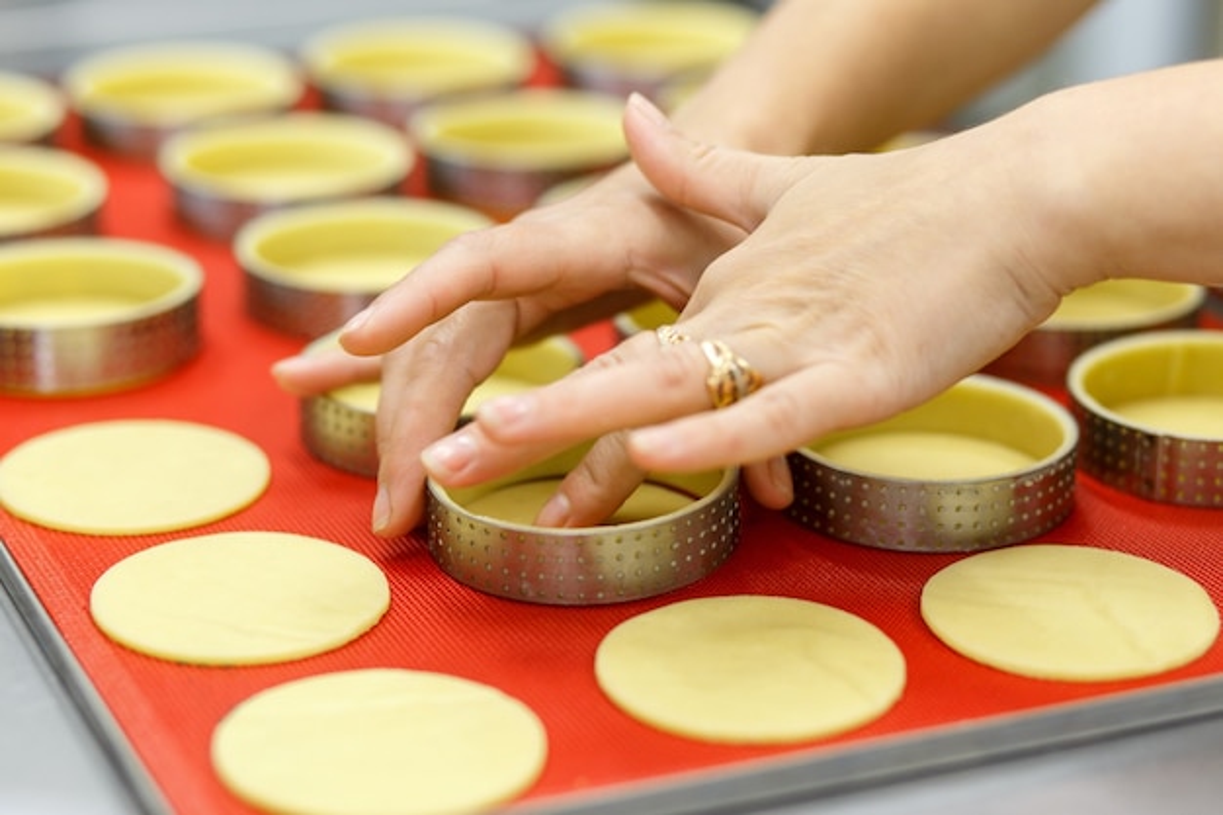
> How long is the raw pastry disc at (751,669) from one end to the other (cm)? Digits only.
7.8
> How long do you think the round baking ring at (585,550) is (cm)? Digits only.
8.2
> How far is the round baking ring at (585,550) from where the picture was taken (cm)? Digits only.
74.0
> Let me check the distance from the raw pastry disc at (751,669) to the round baking ring at (585,550). Measure in cm. Digits only.
6.1
